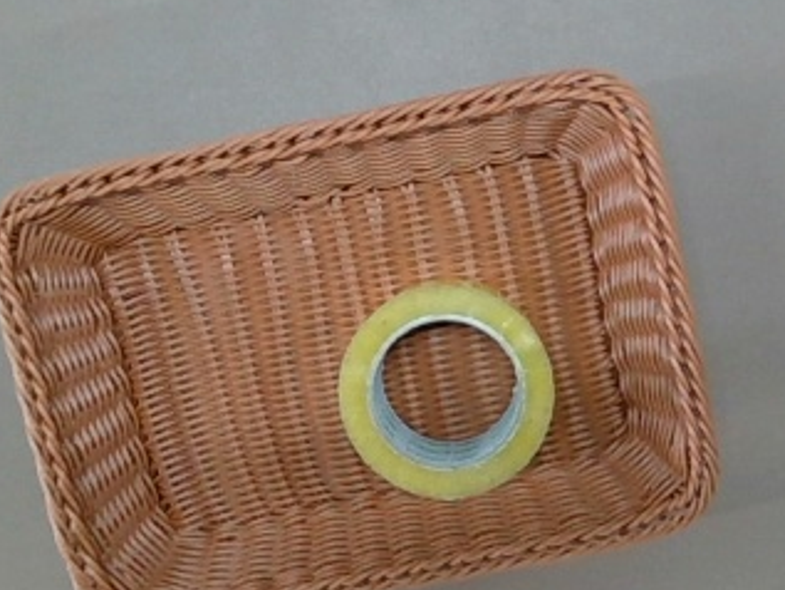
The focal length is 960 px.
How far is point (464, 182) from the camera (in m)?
0.535
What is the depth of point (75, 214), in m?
0.493
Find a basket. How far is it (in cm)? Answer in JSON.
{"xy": [55, 402], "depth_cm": 49.3}
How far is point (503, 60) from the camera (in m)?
0.531
